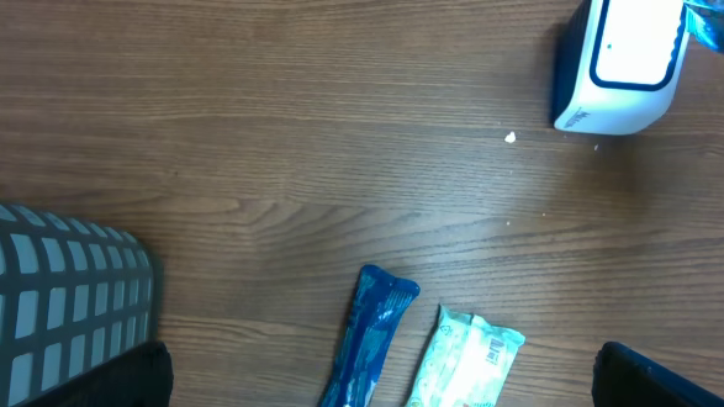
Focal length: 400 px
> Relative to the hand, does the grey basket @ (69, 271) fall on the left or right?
left
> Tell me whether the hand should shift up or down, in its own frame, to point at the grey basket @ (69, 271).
down
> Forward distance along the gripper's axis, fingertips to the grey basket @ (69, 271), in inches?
5.6 in
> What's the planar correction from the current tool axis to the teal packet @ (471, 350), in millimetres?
88 mm right, 199 mm down
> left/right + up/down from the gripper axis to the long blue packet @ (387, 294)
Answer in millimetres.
10 mm right, 153 mm down
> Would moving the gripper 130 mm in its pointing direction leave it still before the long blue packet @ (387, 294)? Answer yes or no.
yes
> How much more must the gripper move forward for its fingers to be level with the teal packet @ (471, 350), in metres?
0.212 m
